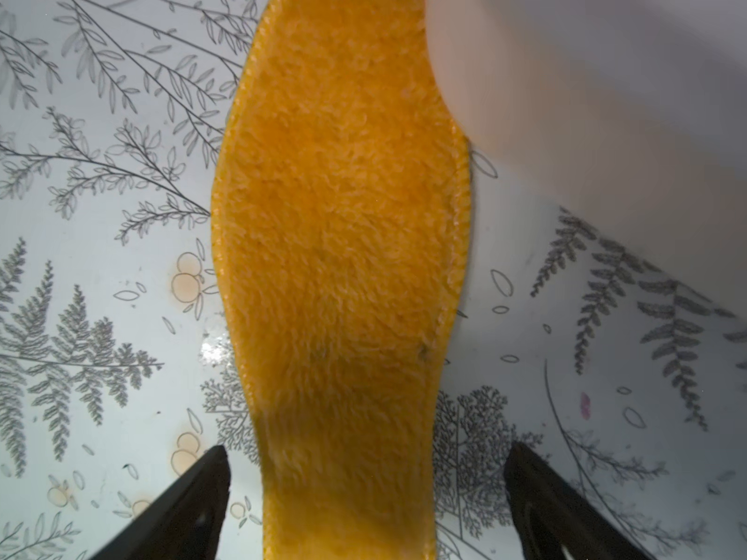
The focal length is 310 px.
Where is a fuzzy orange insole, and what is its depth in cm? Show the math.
Pixel: (340, 200)
Opposite edges: (218, 280), (462, 280)
Size in the image = 462 - 218 = 244 px
True size ≈ 7.6 cm
Depth = focal length * true size / size in the image = 310 * 7.6 / 244 = 9.7 cm
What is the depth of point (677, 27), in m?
0.09
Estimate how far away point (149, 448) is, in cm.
11.3
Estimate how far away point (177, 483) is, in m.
0.08
